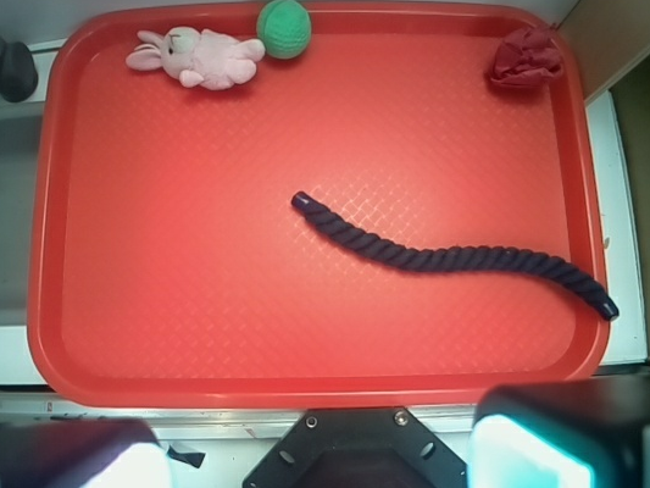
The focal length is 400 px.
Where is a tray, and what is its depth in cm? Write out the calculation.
Position in the image: (200, 265)
Edge pixels: (35, 204), (596, 204)
Span in the image = 596 − 35 = 561 px
Actual span ≈ 41.0 cm
Depth = focal length × actual span ÷ span in the image = 400 × 41.0 ÷ 561 = 29.2 cm
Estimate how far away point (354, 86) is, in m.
0.30
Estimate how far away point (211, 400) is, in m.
0.27
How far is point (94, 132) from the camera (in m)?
0.29
